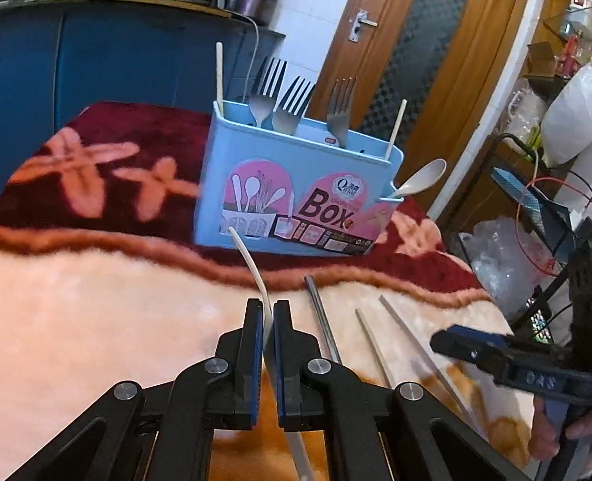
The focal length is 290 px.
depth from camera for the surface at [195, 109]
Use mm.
1029 mm
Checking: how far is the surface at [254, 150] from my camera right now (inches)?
7.6 in
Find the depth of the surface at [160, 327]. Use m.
0.165 m
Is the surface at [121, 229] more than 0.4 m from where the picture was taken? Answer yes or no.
no
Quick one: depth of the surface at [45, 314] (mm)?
131 mm
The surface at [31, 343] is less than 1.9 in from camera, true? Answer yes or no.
no
